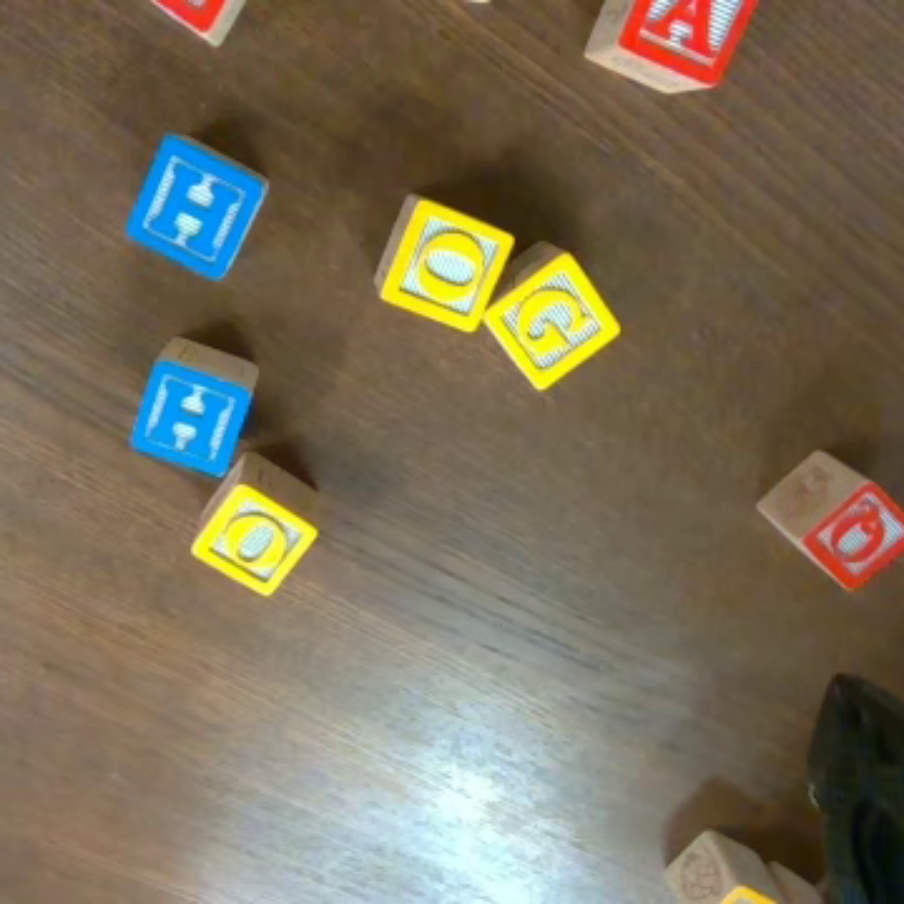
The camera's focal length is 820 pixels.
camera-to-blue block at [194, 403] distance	244 millimetres.
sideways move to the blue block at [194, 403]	49 millimetres left.
